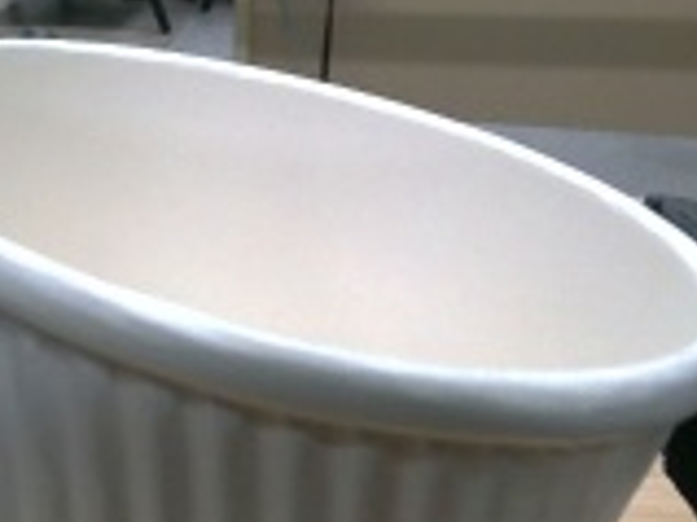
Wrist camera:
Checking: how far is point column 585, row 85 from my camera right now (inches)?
59.9 inches
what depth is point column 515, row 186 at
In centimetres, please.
10.9 centimetres
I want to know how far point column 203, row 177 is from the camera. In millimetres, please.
127 millimetres
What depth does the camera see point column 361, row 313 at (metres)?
0.124 metres
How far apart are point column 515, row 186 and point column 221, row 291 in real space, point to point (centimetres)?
4.2 centimetres
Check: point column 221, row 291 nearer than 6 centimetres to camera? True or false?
false
